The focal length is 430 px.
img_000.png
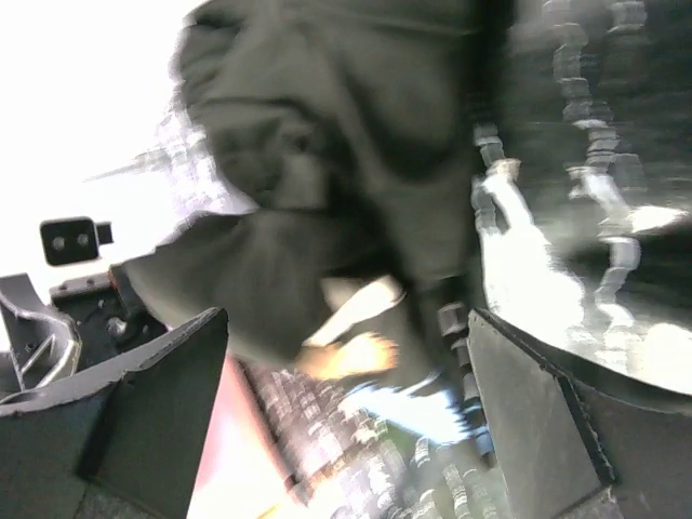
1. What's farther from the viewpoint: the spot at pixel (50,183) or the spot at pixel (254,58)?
the spot at pixel (50,183)
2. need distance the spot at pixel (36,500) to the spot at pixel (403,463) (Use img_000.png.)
28.7 cm
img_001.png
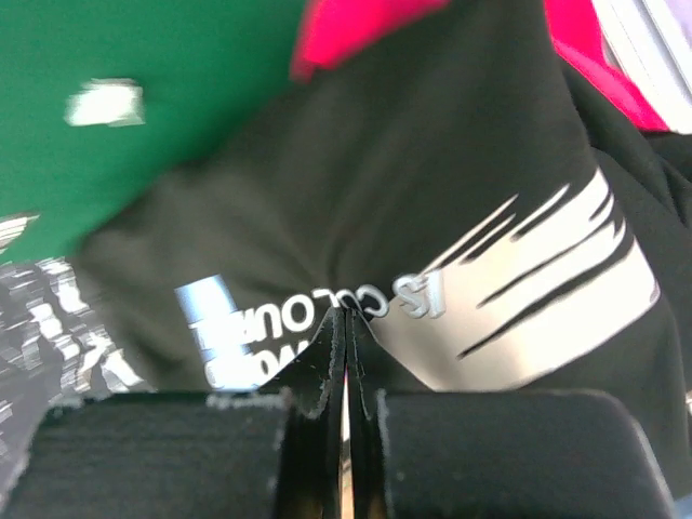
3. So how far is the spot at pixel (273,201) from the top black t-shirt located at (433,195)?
6.2 cm
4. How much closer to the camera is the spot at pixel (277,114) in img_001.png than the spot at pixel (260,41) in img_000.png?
7.1 cm
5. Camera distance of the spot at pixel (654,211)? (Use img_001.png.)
17.3 cm
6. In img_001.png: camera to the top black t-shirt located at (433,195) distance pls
14.8 cm
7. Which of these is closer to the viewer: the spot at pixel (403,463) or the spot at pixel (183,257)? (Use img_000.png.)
the spot at pixel (183,257)
